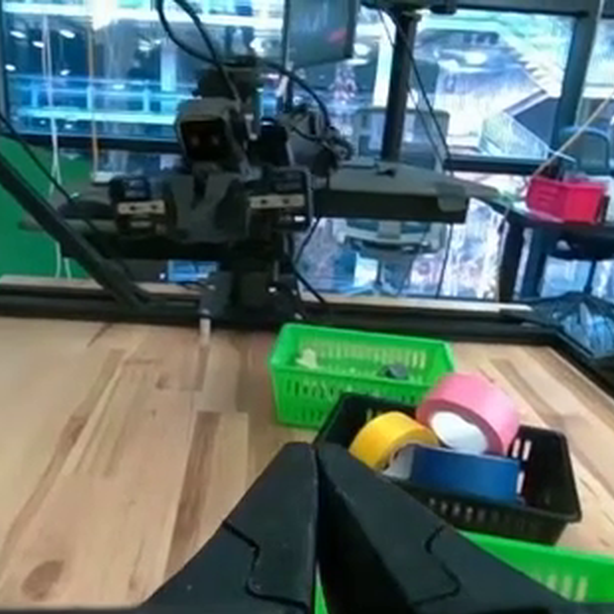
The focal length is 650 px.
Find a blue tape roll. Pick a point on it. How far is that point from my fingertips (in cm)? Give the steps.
Where the fingertips would meet: at (323, 465), depth ≈ 10.9 cm
Blue tape roll: at (452, 472), depth ≈ 36.8 cm
Forward = object depth - fingertip depth = 36.8 - 10.9 = 25.9 cm
Right of the fingertips ≈ 9.9 cm
Down from the fingertips ≈ 4.8 cm
Total distance = √(forward² + right² + down²) = √(25.9² + 9.9² + 4.8²) = 28.1 cm
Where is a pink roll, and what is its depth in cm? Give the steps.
Location: (466, 397)
Edge pixels: (431, 392), (518, 429)
Size in the image = √((518 - 431)² + (429 - 392)²) = 95 px
Real size ≈ 5.8 cm
Distance = focal length × real size / size in the image = 650 × 5.8 / 95 = 39.7 cm
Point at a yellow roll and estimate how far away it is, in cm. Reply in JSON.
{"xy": [391, 432], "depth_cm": 41.5}
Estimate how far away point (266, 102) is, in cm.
73.1
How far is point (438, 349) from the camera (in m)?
0.593
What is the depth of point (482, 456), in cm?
36.7
